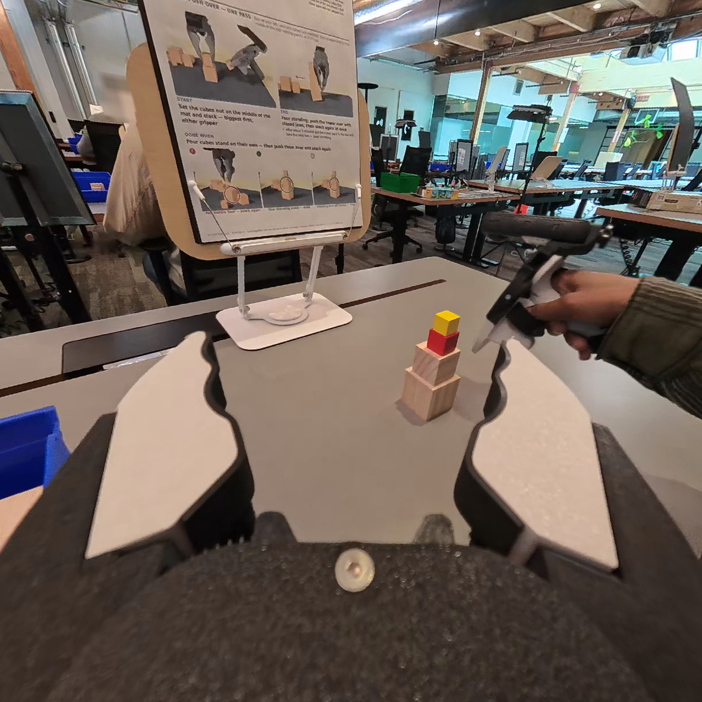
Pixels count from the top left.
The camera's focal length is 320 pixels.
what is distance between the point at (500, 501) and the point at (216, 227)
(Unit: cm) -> Around 48.1 centimeters, point to point.
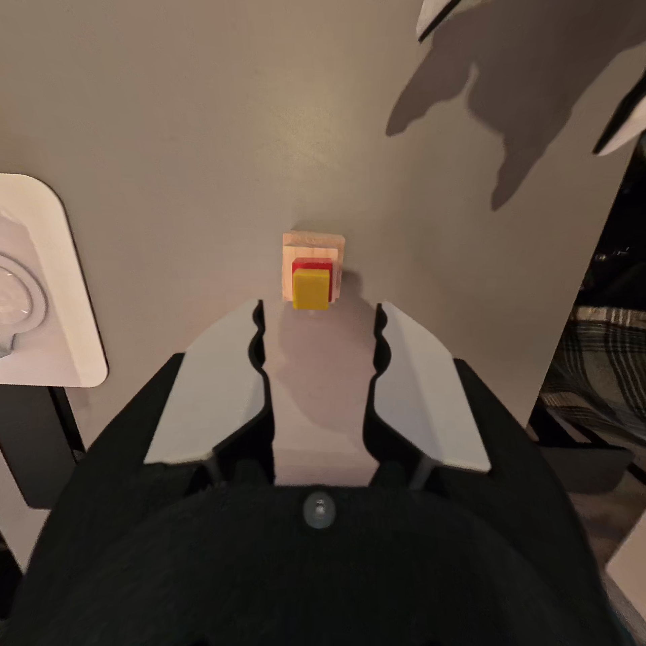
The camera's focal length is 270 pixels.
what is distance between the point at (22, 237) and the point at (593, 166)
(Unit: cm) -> Around 54.1 centimeters, point to point.
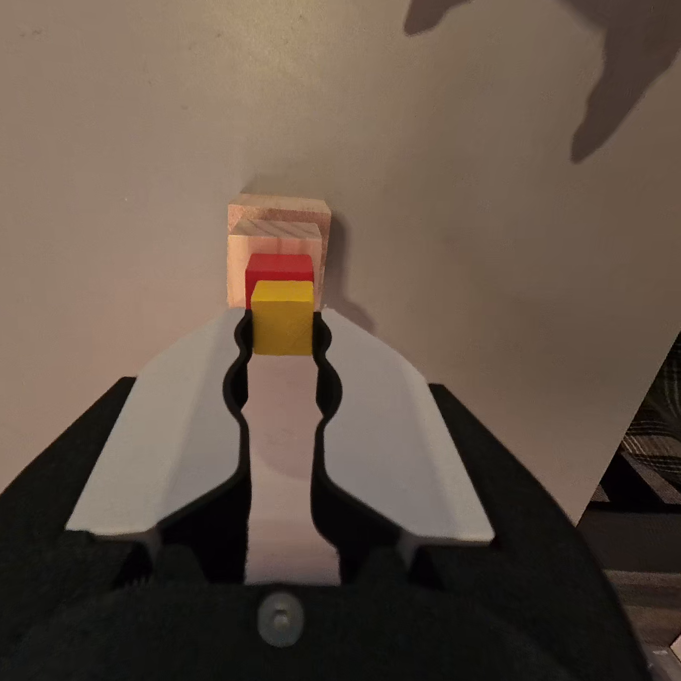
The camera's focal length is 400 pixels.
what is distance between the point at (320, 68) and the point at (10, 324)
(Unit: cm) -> Around 25.4 centimeters, point to point.
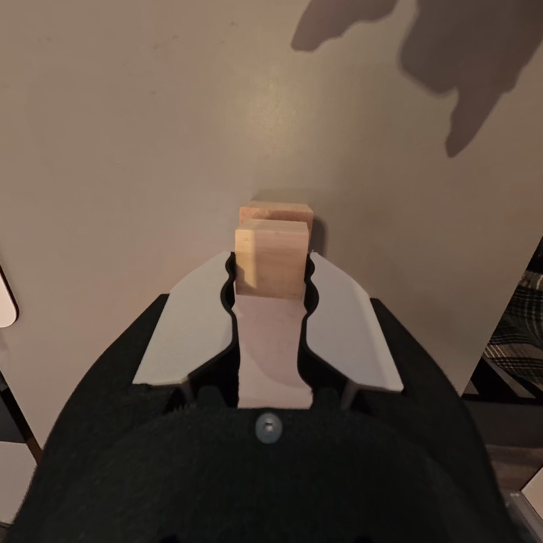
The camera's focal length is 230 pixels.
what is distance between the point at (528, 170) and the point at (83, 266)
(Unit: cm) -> Around 40.7 centimeters, point to point.
